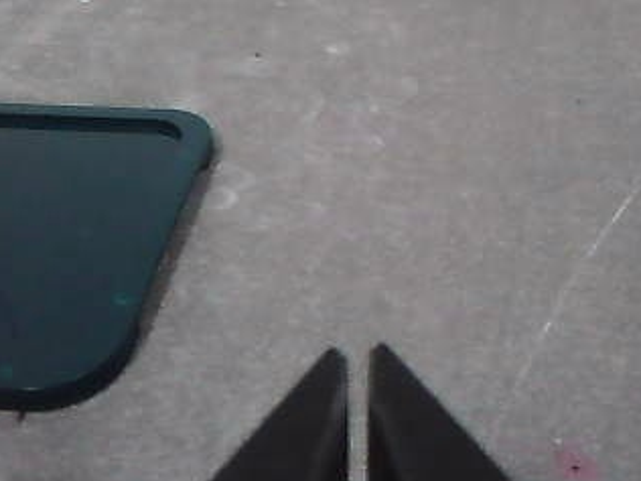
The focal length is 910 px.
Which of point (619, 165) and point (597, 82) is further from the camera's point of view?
point (597, 82)

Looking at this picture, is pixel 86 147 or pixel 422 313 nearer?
pixel 422 313

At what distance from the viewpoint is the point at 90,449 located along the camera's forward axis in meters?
0.264

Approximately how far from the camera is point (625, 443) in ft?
0.856

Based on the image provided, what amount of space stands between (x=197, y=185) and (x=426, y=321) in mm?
116

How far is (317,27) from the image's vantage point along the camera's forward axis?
1.569 ft

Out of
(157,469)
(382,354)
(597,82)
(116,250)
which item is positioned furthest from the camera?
(597,82)

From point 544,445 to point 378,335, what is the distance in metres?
0.063

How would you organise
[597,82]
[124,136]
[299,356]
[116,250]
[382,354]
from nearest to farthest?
[382,354] < [299,356] < [116,250] < [124,136] < [597,82]

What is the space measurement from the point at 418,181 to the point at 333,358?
248 millimetres

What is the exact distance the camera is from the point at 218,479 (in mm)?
90

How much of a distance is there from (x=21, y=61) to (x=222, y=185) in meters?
0.153

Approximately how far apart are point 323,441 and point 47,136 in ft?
1.054

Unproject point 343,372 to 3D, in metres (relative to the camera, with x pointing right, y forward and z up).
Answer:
(0.003, 0.115, -0.016)

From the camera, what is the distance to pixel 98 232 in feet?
1.104

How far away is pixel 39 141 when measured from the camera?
1.273 ft

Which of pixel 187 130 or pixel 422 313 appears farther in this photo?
pixel 187 130

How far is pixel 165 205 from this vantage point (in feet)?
1.130

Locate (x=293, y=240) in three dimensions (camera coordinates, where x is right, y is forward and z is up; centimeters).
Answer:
(-1.0, 33.6, 0.0)

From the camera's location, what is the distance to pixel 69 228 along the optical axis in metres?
0.339

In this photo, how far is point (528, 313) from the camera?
0.995 feet

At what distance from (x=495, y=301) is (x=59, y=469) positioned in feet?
0.475

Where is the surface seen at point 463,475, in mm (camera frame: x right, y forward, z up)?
(14, 89, -22)
